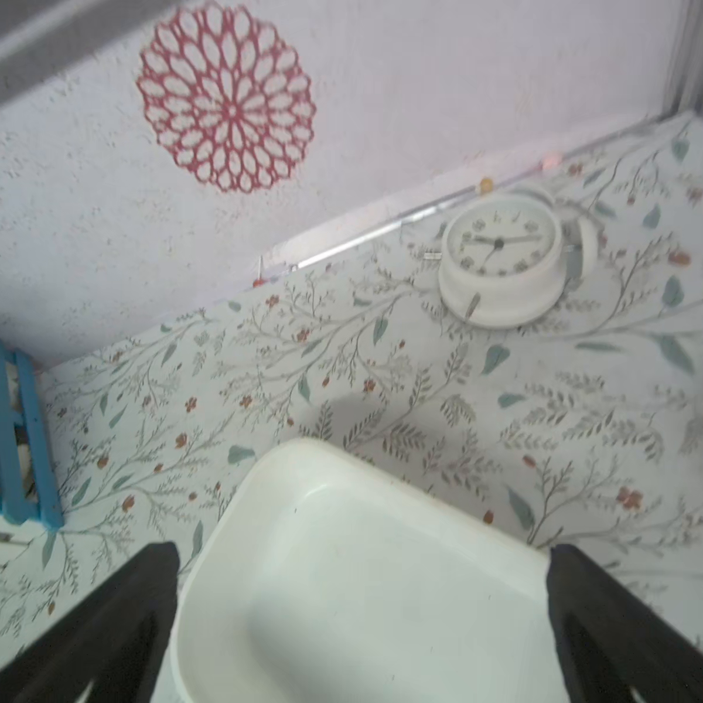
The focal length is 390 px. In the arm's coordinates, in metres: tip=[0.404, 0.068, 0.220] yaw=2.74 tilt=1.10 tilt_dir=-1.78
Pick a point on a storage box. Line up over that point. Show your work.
Storage box: at (350, 608)
Spot straight below the gripper: (473, 610)
Error right in the picture ≈ -0.089 m
Error up in the picture ≈ 0.001 m
Picture right, in the arm's axes = (cos(yaw), sin(yaw)) = (cos(2.74), sin(2.74)) = (-0.920, 0.391)
Picture up, in the arm's axes = (-sin(yaw), cos(yaw)) = (-0.391, -0.920)
Move = error right × picture right + error up × picture up = -0.089 × (-0.920, 0.391) + 0.001 × (-0.391, -0.920) = (0.081, -0.036) m
New position = tip + move = (0.404, 0.068) + (0.081, -0.036) = (0.485, 0.032) m
Distance to move = √(0.081² + (-0.036)²) = 0.089 m
Lined up already (within 0.02 m)? 0.089 ≥ 0.02, so no
